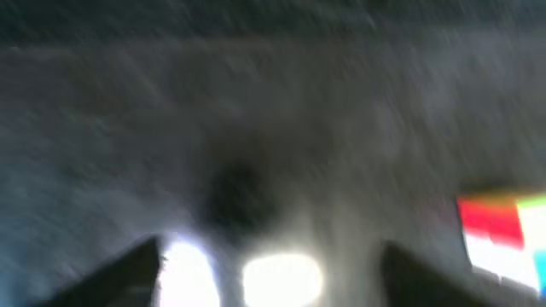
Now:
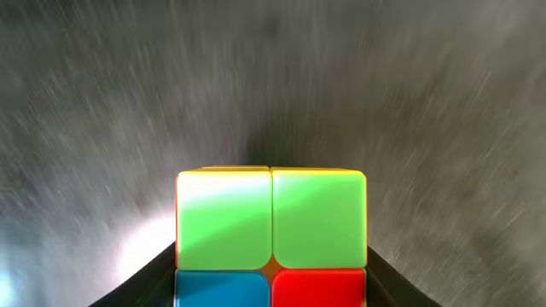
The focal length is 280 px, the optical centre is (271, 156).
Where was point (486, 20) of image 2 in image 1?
out of view
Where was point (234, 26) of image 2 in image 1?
[450, 60]
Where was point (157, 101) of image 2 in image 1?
[404, 105]
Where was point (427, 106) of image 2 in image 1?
out of view
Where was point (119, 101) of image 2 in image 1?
[380, 102]
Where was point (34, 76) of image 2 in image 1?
[323, 80]
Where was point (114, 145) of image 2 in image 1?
[376, 133]
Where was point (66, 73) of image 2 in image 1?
[345, 80]
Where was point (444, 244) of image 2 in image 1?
out of view
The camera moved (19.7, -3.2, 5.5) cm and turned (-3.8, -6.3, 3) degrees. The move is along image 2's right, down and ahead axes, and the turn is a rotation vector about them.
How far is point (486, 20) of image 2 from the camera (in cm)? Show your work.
In image 1: out of view, so can't triangulate
Estimated depth ≈ 16.5 cm
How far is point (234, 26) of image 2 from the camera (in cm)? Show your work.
In image 1: (450, 60)
Lens distortion: small
With the camera's turn undone = (450, 60) rotated by (3.8, 6.3, -3) degrees = (496, 18)
Parallax in x = 496 - 234 = 262 px
Pixels from centre = 496 - 271 = 225 px
Depth = (focal length × move right - pixels from centre × move ahead) / parallax = (280 × 19.7 - 225 × 5.5) / 262 = (5516 - 1237.5) / 262 = 4278.5 / 262 = 16.3 cm
